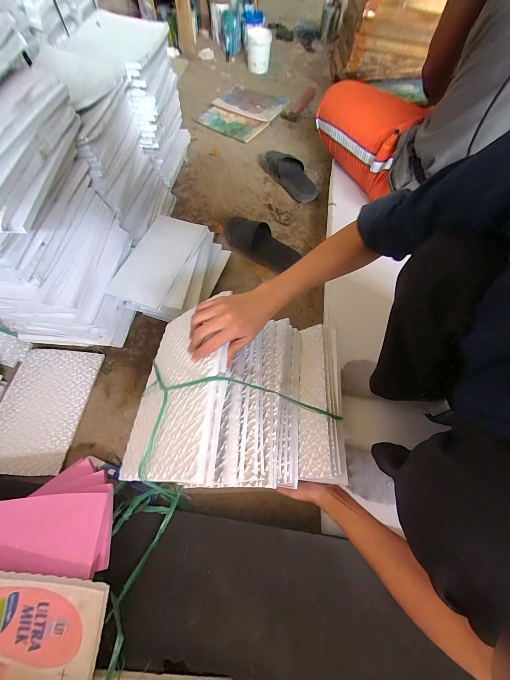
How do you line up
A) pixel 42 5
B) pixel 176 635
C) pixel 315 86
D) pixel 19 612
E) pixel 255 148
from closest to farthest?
pixel 19 612 < pixel 176 635 < pixel 42 5 < pixel 255 148 < pixel 315 86

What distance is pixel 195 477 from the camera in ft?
0.845

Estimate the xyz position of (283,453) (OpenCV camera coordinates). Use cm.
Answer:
(4.3, 17.2, 37.2)

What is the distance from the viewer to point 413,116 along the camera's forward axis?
40.98 inches

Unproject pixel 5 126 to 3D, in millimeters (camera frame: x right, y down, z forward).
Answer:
(-312, -267, 306)

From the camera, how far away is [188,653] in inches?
14.67

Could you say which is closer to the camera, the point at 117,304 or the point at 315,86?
the point at 117,304

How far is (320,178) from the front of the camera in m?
0.994

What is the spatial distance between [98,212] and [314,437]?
0.634 m

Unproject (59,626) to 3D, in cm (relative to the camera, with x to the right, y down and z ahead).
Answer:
(-27.4, 40.1, 34.3)

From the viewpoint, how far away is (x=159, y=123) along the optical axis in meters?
0.697

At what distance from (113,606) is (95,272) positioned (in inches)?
23.68

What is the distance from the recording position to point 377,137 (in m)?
1.113

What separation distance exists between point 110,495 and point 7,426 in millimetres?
311

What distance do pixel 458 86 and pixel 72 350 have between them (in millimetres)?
1052

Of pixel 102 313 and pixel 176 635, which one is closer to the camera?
pixel 176 635

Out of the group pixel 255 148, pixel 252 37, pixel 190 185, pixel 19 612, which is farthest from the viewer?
pixel 252 37

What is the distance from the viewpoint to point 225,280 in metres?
0.723

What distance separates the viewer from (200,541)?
17.38 inches

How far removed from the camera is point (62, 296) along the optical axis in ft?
1.505

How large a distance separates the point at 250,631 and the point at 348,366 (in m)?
0.492

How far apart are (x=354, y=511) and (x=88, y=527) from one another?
425 mm

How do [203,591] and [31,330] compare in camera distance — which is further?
[31,330]
